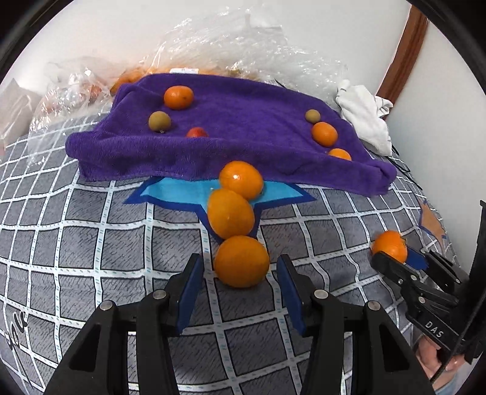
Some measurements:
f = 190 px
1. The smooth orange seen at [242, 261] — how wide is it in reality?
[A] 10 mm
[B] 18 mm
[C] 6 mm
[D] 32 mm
D
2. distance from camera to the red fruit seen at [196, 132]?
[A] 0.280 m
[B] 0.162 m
B
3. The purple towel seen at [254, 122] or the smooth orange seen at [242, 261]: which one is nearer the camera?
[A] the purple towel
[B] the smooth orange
B
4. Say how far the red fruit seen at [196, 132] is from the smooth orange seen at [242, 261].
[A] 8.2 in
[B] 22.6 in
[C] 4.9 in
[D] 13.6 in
C
